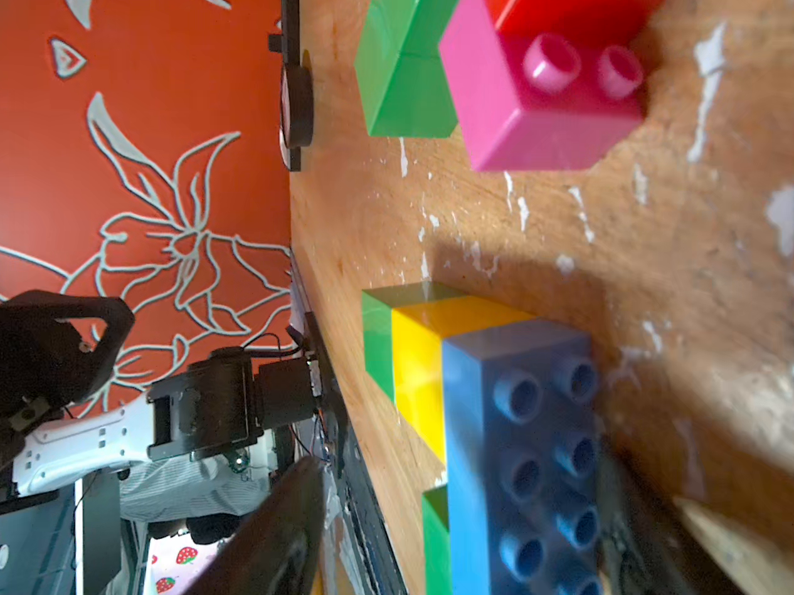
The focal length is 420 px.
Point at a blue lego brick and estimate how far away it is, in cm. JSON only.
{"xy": [518, 375], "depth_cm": 8.2}
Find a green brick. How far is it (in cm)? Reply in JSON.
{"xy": [381, 364], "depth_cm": 14.8}
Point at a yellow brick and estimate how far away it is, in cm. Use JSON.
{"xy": [410, 335], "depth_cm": 11.9}
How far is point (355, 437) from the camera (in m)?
0.340
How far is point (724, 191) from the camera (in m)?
0.071
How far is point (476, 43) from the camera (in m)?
0.084
